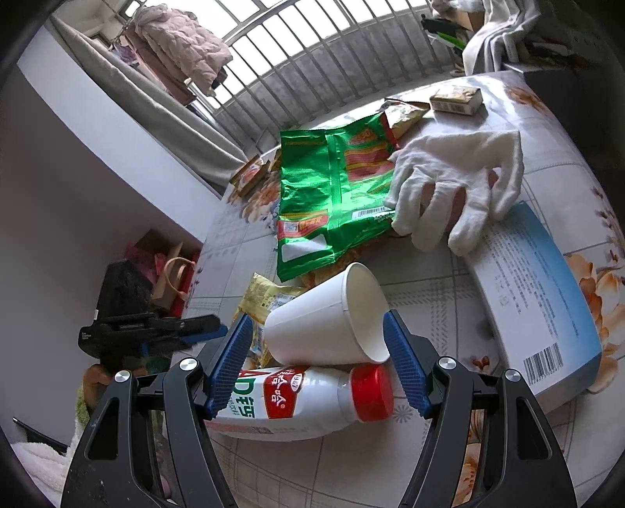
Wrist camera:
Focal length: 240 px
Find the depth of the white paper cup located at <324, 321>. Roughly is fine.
14 centimeters

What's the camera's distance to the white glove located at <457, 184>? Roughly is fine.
15 centimeters

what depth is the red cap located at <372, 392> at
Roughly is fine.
12 centimeters

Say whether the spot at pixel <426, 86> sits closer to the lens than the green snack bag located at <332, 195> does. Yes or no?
No

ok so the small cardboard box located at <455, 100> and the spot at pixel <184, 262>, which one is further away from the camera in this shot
The spot at pixel <184, 262>

